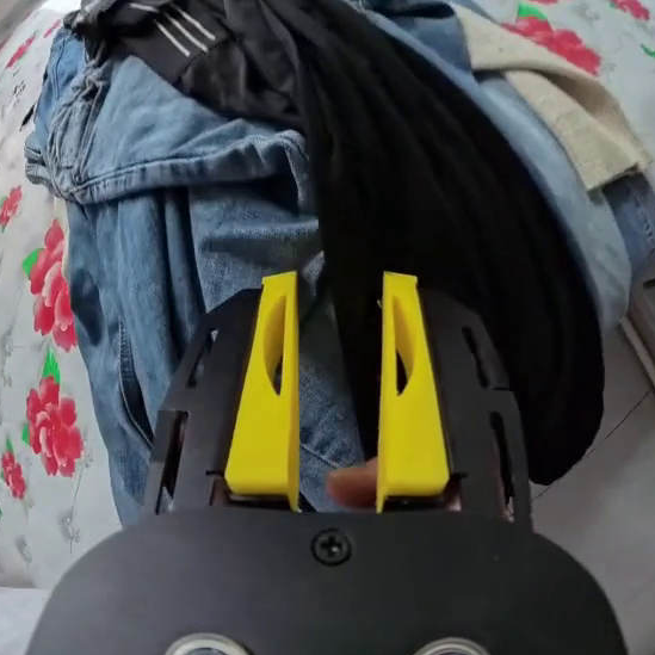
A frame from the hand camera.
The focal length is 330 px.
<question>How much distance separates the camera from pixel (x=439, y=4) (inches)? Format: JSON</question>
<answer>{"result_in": 9.6}</answer>
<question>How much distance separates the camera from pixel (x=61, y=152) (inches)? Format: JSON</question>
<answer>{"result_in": 7.6}</answer>
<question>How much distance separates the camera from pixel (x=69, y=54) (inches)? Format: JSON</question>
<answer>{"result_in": 9.2}</answer>
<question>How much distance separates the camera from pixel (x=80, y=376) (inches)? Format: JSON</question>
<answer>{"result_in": 11.0}</answer>
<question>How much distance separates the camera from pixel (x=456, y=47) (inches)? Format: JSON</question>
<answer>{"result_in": 10.1}</answer>
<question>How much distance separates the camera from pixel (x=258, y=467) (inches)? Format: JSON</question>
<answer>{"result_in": 2.6}</answer>
